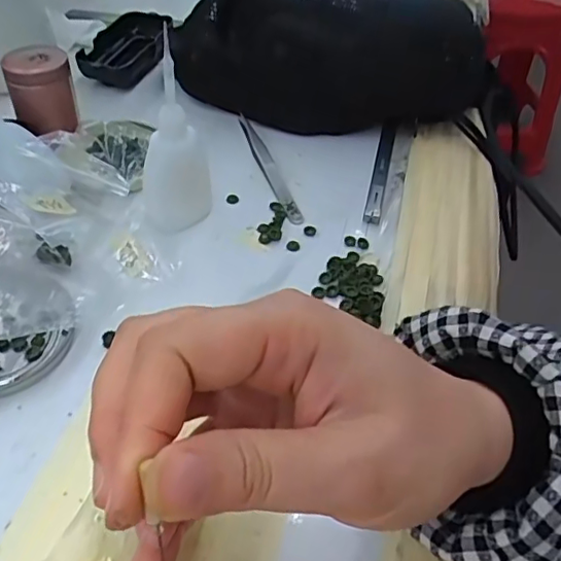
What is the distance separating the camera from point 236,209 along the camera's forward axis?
39.2 centimetres

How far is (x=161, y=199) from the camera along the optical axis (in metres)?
0.358

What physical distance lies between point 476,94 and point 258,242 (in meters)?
0.250

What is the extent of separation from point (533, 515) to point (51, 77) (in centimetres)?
38.1

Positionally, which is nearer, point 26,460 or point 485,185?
point 26,460

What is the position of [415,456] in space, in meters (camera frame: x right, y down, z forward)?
(0.037, 0.048, 0.161)

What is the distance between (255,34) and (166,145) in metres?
0.146

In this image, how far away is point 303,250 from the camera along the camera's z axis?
14.48 inches

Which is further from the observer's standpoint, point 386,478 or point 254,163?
point 254,163

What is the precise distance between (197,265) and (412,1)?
8.90 inches

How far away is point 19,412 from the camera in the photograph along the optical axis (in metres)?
0.281

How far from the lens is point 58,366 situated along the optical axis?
29.8 centimetres

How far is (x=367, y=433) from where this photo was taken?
6.28 inches

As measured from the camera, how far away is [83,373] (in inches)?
11.57

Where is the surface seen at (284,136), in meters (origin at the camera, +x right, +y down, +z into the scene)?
(0.003, -0.114, 0.451)

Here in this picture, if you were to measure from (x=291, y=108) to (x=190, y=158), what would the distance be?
0.144m

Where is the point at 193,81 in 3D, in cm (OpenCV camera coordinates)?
(-7.2, -16.4, 46.5)

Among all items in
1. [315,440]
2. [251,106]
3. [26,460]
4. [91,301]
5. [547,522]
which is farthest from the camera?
[251,106]

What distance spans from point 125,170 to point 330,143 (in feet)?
0.542

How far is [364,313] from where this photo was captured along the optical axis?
0.330m

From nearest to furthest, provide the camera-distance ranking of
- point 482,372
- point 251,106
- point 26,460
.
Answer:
1. point 482,372
2. point 26,460
3. point 251,106

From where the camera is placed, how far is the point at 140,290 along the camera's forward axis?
0.329 m

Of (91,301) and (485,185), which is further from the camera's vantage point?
(485,185)
